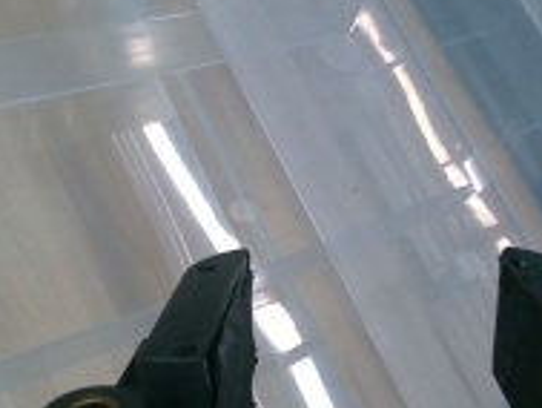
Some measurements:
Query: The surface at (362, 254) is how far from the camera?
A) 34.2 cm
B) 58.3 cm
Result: A
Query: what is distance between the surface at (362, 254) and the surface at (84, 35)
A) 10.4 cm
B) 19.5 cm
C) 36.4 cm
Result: B
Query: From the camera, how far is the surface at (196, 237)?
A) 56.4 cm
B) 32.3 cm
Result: B
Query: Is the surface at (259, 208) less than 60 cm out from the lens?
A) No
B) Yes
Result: B
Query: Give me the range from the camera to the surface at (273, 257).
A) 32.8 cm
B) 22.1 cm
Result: A
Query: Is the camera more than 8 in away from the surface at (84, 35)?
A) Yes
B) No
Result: A
